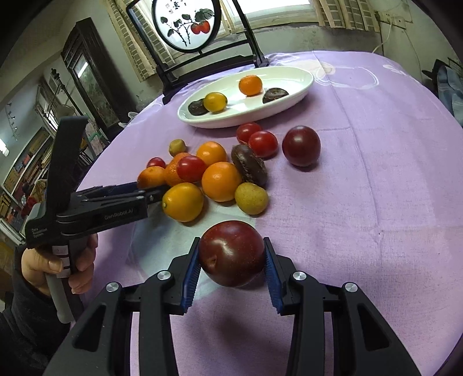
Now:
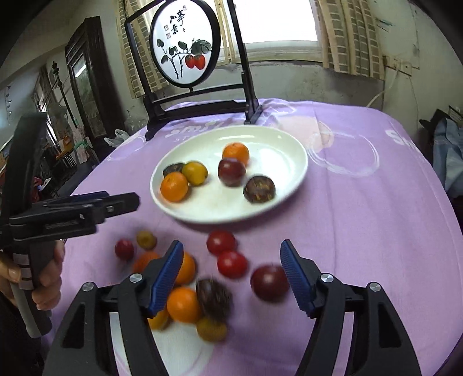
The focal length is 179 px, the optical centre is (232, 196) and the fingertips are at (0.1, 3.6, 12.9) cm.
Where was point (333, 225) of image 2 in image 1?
[346, 116]
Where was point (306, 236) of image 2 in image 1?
[325, 123]
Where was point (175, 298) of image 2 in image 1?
[211, 172]
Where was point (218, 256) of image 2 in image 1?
[248, 141]
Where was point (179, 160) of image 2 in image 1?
[200, 98]
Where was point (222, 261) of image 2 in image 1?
[252, 139]
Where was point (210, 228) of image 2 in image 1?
[237, 127]
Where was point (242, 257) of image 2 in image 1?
[271, 134]
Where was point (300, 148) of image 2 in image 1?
[305, 72]
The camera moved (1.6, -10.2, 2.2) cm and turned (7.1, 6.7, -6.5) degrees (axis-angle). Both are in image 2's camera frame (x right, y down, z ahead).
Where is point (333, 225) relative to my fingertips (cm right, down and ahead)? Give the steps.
Match in image 1: (346, 116)
Lens distortion: too large to triangulate
Depth ≈ 19.2 cm
Right of the camera ≈ 12.3 cm
Down from the camera ≈ 3.5 cm
Offset = (right, down, depth) - fingertips = (12.3, 3.5, 19.2) - (0.1, 3.6, 12.9) = (12.2, -0.1, 6.3) cm
Is that point where the fingertips would close? no
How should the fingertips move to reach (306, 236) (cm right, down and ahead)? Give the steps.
Match in image 1: (325, 123)
Lens distortion: too large to triangulate
Depth ≈ 19.2 cm
Right of the camera ≈ 8.7 cm
Down from the camera ≈ 4.6 cm
Offset = (right, down, depth) - fingertips = (8.7, 4.6, 19.2) - (0.1, 3.6, 12.9) = (8.6, 1.0, 6.3) cm
Is that point where the fingertips would close? no
